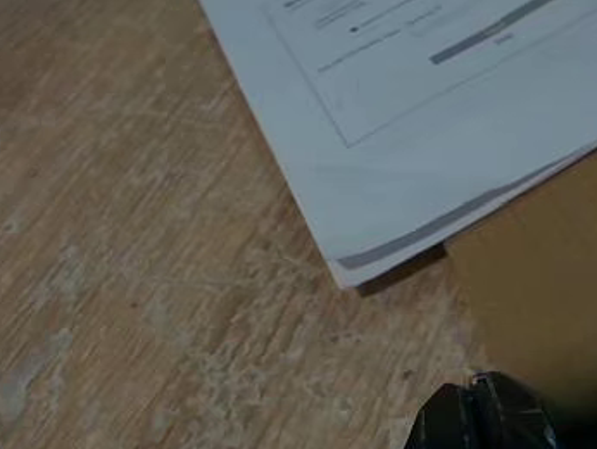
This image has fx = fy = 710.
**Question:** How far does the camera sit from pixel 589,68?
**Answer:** Approximately 136 millimeters.

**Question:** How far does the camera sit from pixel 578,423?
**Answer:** Approximately 101 millimeters.

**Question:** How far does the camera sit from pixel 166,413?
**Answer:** Approximately 147 millimeters.

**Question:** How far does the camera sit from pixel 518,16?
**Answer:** Approximately 155 millimeters.

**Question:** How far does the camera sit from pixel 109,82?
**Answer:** Approximately 240 millimeters.

